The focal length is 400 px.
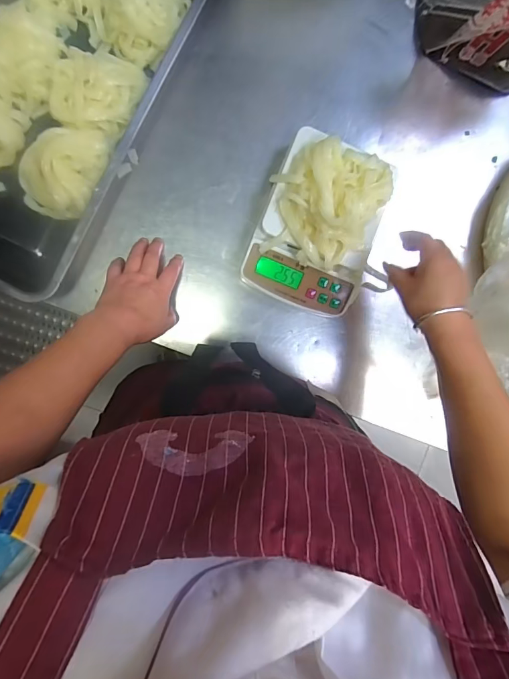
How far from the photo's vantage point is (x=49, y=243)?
53.1 centimetres

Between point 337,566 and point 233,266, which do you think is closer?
point 337,566

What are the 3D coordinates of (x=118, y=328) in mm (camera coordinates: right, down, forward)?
(-149, -12, 437)

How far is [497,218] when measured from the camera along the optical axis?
21.83 inches

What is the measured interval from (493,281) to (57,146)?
1.816 feet

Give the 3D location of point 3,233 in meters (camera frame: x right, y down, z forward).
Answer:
(-0.329, -0.139, 0.525)

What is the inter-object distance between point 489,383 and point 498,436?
5.0cm

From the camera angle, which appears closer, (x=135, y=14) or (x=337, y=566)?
(x=337, y=566)

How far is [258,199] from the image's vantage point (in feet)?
1.81

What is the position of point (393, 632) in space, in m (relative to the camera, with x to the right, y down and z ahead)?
(0.063, 0.133, 0.183)

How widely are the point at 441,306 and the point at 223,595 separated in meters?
0.35

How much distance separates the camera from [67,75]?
0.48 m

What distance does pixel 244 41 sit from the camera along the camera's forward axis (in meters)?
0.56

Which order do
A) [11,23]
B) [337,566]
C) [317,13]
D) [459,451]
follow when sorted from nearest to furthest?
[337,566] → [459,451] → [11,23] → [317,13]

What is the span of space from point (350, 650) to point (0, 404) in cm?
30.4

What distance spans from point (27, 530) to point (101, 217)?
0.46 metres

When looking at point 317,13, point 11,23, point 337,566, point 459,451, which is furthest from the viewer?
point 317,13

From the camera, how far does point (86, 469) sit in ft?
0.69

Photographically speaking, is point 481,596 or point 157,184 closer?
point 481,596

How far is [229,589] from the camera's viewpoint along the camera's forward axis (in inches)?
6.98

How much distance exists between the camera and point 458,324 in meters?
0.41

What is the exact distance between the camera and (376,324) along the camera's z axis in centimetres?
59.9

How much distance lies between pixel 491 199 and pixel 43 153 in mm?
604
